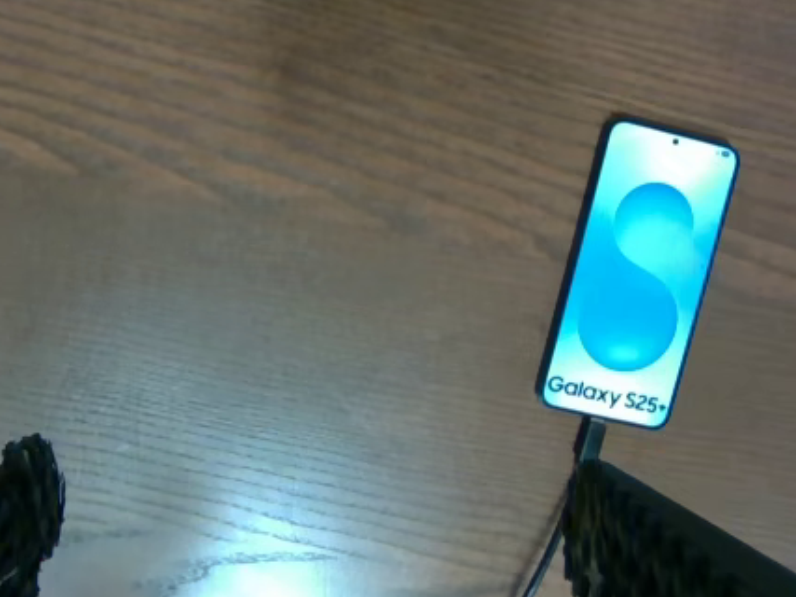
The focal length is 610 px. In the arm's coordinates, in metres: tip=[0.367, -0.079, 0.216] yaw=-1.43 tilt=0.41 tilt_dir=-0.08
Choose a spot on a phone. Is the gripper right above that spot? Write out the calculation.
Phone: at (666, 170)
Spot straight below the gripper: (270, 322)
Gap right in the image ≈ 0.207 m
Gap up in the image ≈ 0.082 m
Image right, in the arm's axes = (cos(yaw), sin(yaw)) = (cos(-1.43), sin(-1.43)) = (0.140, -0.990)
Image up, in the arm's axes = (-sin(yaw), cos(yaw)) = (0.990, 0.140)
Move = gap right × image right + gap up × image up = 0.207 × (0.140, -0.990) + 0.082 × (0.990, 0.140) = (0.110, -0.193) m
Goal = tip + move = (0.367, -0.079) + (0.110, -0.193) = (0.477, -0.272) m
Length of the move = √(0.110² + (-0.193)²) = 0.222 m
Lined up (within 0.02 m)? 0.222 ≥ 0.02, so no
